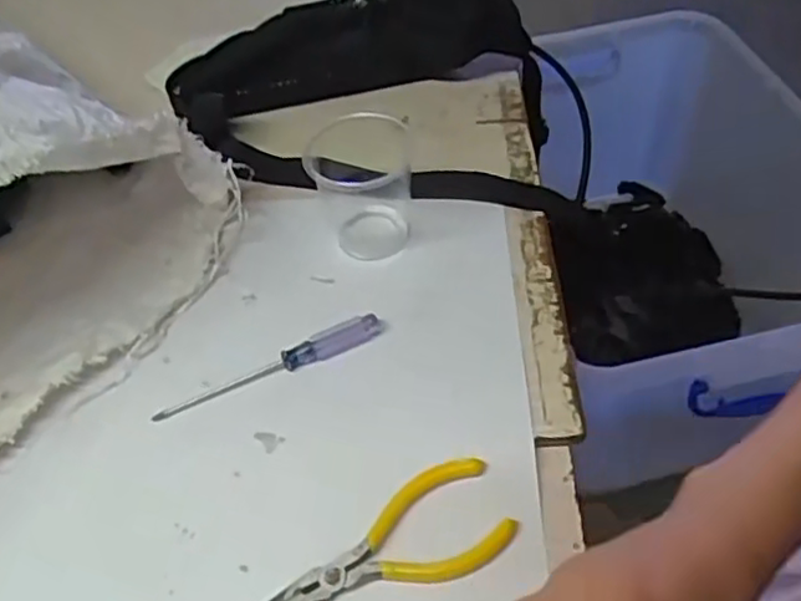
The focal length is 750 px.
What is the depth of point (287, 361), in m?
0.407
